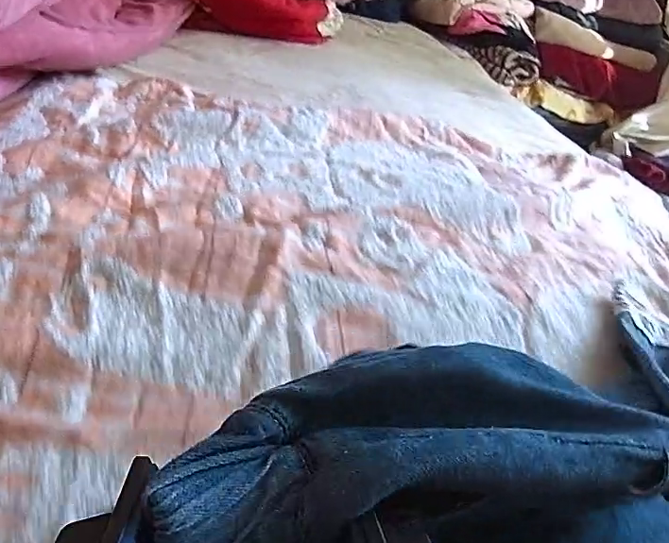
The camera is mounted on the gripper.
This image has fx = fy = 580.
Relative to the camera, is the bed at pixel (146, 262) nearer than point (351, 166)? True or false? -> True.
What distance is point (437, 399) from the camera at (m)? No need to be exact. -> 0.13 m.
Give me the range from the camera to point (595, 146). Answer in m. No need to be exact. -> 1.72 m.
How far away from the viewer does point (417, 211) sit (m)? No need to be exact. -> 0.46 m.
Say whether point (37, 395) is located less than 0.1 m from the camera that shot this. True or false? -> False.
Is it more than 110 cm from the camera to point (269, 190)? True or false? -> False.
